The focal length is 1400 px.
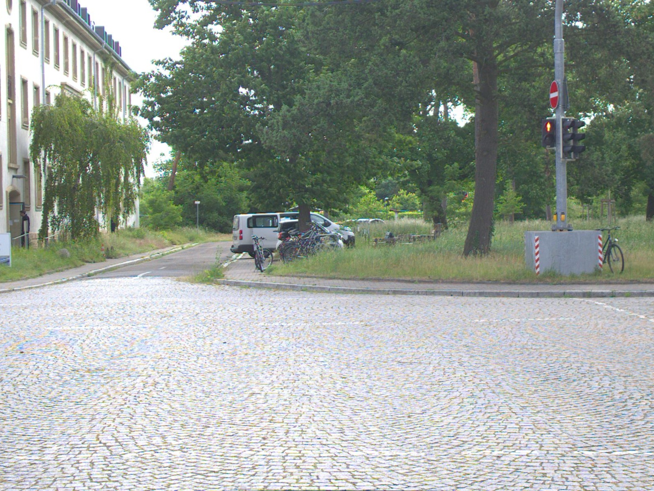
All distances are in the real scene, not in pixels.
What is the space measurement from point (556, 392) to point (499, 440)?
2629mm

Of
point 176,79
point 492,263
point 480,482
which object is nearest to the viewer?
point 480,482

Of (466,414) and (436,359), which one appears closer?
(466,414)

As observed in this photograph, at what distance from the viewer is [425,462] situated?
876 centimetres

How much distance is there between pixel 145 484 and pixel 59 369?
6.52 m

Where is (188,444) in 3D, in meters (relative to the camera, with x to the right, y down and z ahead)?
(-0.92, 1.31, 9.31)

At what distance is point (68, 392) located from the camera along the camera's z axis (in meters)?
12.2

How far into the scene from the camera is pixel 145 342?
56.8 ft

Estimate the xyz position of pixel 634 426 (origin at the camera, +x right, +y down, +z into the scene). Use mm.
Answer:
(2207, 1291, 10051)

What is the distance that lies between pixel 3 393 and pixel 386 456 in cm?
494

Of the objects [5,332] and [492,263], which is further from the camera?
[492,263]

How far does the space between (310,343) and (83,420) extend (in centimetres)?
639

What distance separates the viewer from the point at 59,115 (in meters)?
59.0

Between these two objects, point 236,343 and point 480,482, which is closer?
point 480,482

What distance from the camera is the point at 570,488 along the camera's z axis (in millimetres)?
7830

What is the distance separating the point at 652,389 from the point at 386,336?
601cm

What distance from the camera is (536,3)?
32.8 m

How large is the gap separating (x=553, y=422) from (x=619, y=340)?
271 inches

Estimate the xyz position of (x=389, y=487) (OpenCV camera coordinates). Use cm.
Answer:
(35, 135, 789)

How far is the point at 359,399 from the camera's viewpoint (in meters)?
11.5

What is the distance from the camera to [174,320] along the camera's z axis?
20.6 meters

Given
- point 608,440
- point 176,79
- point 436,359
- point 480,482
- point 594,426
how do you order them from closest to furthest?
point 480,482 < point 608,440 < point 594,426 < point 436,359 < point 176,79

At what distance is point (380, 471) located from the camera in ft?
27.4
